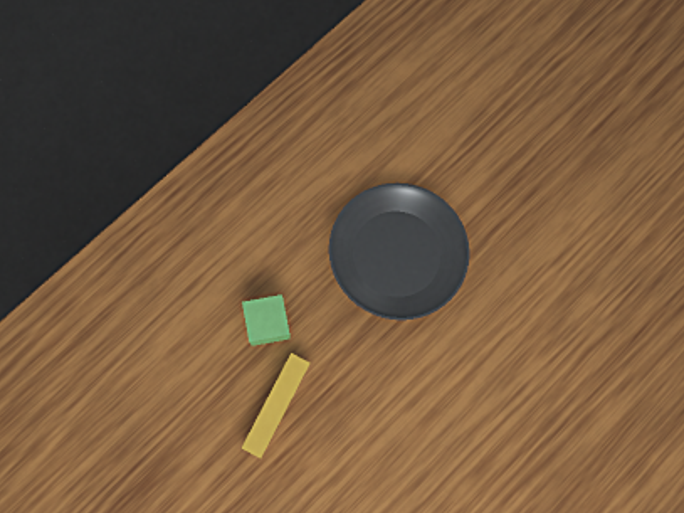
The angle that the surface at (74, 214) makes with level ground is 0 degrees.
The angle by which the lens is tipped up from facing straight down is 15 degrees.
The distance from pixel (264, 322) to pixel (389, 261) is 0.164 m.
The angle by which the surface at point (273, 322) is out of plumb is 90 degrees.
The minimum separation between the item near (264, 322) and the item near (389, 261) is 0.063 m.
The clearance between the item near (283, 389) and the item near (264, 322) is 0.018 m.
